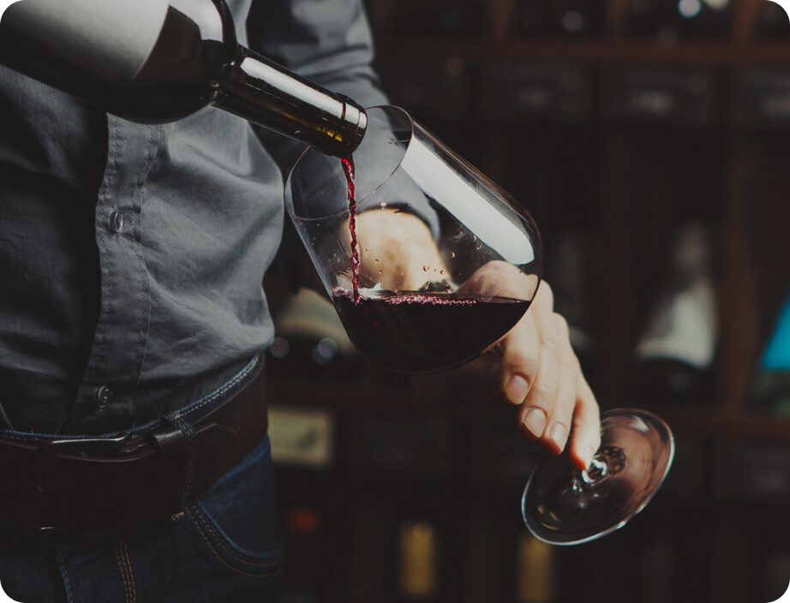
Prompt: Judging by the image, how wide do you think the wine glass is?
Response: About 9.7 cm

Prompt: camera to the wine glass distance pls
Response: About 57.9 cm

